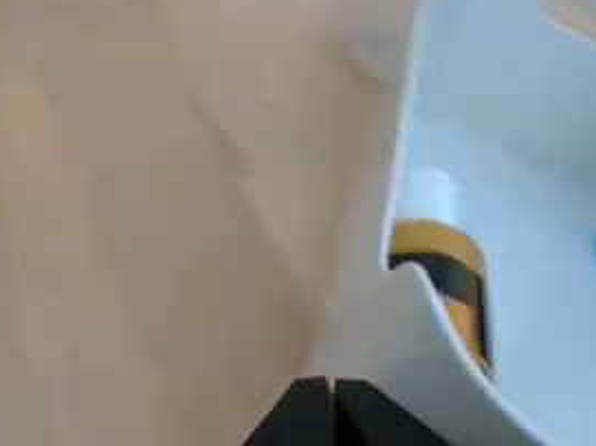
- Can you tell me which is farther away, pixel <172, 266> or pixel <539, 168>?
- Of pixel <172, 266> and pixel <539, 168>, the camera is farther from pixel <539, 168>.
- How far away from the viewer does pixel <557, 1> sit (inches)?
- In this image, the depth of pixel <557, 1> is roughly 9 inches.
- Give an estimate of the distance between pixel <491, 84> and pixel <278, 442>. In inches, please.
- The straight-line distance between pixel <491, 84> and pixel <278, 442> is 8 inches.
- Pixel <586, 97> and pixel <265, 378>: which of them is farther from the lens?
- Between pixel <265, 378> and pixel <586, 97>, the one that lies farther from the camera is pixel <586, 97>.
